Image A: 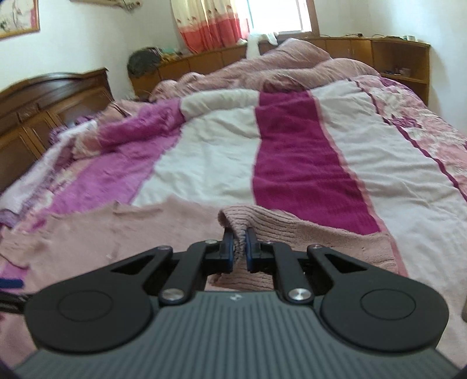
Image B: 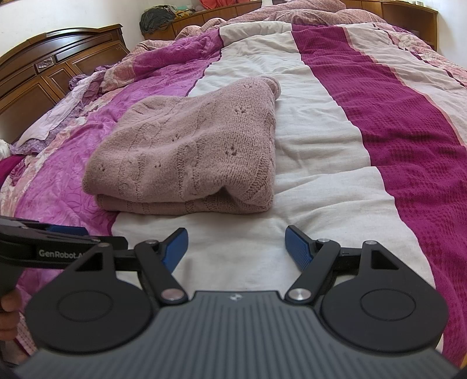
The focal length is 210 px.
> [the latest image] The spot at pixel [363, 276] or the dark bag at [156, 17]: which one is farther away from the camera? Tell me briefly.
The dark bag at [156, 17] is farther.
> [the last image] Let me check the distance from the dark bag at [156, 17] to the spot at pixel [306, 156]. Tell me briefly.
approx 275.0 cm
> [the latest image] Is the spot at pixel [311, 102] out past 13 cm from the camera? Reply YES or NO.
YES
